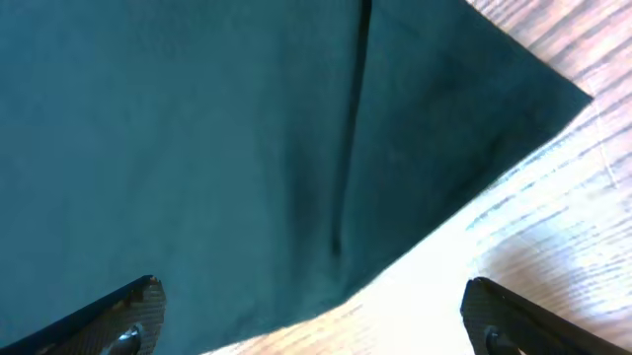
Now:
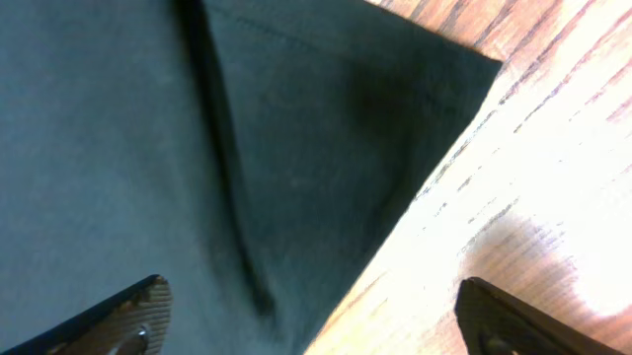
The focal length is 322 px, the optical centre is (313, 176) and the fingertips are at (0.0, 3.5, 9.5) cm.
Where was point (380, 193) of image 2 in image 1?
[459, 179]
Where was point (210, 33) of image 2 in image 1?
[369, 25]
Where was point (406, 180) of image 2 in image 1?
[486, 172]
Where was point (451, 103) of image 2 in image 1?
[542, 120]
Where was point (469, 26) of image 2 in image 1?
[573, 64]
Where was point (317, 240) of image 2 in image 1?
[395, 207]
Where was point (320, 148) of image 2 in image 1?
[423, 133]
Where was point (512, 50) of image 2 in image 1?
[600, 90]
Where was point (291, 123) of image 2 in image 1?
[407, 109]
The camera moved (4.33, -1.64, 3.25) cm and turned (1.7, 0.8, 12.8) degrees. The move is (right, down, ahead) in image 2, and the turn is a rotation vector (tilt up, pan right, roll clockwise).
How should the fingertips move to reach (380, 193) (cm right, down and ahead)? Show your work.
Same point in image 1: (459, 179)
Lens distortion: small
Corrected for the turn = (459, 179) rotated by (-1.7, -0.8, -12.8) degrees = (452, 157)
Disparity in x = 452 − 380 = 72 px
Pixels from centre = 452 − 313 = 139 px
Depth = (focal length × move right − pixels from centre × move ahead) ÷ disparity = (322 × 4.33 − 139 × 3.25) ÷ 72 = (1394.26 − 451.75) ÷ 72 = 942.51 ÷ 72 = 13.1 cm
Right of the camera = (x − centre x) × depth ÷ focal length = (380 − 313) × 13.1 ÷ 322 = 2.7 cm
Down from the camera = (y − centre y) × depth ÷ focal length = (193 − 176) × 13.1 ÷ 322 = 0.7 cm
Offset = (right, down, depth) − fingertips = (2.7, 0.7, 13.1) − (0.0, 3.5, 9.5) = (2.7, -2.8, 3.6) cm
Would closing now pinch that exact spot? no
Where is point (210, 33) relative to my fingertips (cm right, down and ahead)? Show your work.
Same point in image 1: (369, 25)
Lens distortion: small
Corrected for the turn = (369, 25) rotated by (-1.7, -0.8, -12.8) degrees = (330, 29)
Disparity in x = 330 − 210 = 120 px
Pixels from centre = 330 − 313 = 17 px
Depth = (focal length × move right − pixels from centre × move ahead) ÷ disparity = (322 × 4.33 − 17 × 3.25) ÷ 120 = (1394.26 − 55.25) ÷ 120 = 1339.01 ÷ 120 = 11.2 cm
Right of the camera = (x − centre x) × depth ÷ focal length = (210 − 313) × 11.2 ÷ 322 = -3.6 cm
Down from the camera = (y − centre y) × depth ÷ focal length = (33 − 176) × 11.2 ÷ 322 = -5.0 cm
Offset = (right, down, depth) − fingertips = (-3.6, -5.0, 11.2) − (0.0, 3.5, 9.5) = (-3.6, -8.5, 1.7) cm
Would closing now pinch that exact spot? no
